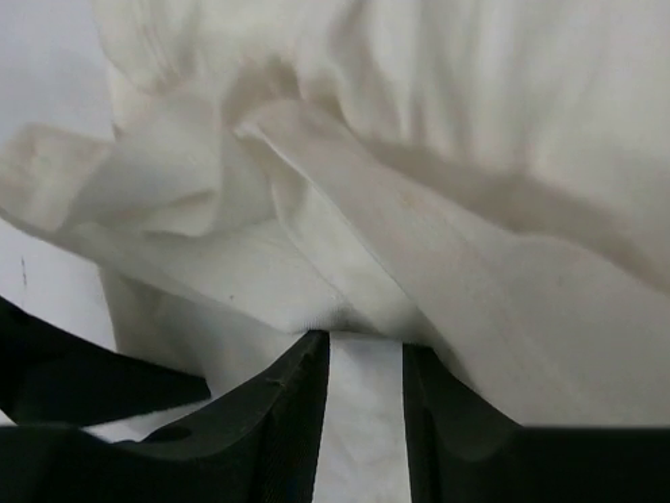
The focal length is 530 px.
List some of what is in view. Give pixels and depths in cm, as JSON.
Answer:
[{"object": "cream cloth", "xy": [481, 111], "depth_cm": 13.1}]

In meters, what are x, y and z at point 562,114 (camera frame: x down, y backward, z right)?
(-0.032, -0.121, 0.053)

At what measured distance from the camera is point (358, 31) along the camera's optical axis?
0.466 feet

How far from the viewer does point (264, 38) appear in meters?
0.160

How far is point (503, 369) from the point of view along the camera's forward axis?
126 millimetres

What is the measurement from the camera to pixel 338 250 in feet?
0.484

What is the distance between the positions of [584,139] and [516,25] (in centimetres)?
3.1

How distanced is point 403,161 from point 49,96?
0.620ft

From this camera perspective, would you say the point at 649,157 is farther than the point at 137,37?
No

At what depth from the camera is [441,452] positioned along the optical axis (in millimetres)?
63

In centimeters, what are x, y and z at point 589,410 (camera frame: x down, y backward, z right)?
(3.8, -12.1, 6.1)

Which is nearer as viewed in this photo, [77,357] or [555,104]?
[555,104]

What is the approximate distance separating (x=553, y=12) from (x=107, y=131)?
18.5cm

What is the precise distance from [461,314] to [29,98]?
0.782 feet

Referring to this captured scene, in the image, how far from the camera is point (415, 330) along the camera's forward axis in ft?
0.448

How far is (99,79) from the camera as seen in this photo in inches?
8.90

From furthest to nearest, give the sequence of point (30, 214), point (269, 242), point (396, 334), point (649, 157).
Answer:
point (30, 214) → point (269, 242) → point (396, 334) → point (649, 157)

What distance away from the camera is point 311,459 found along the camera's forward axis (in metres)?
0.117
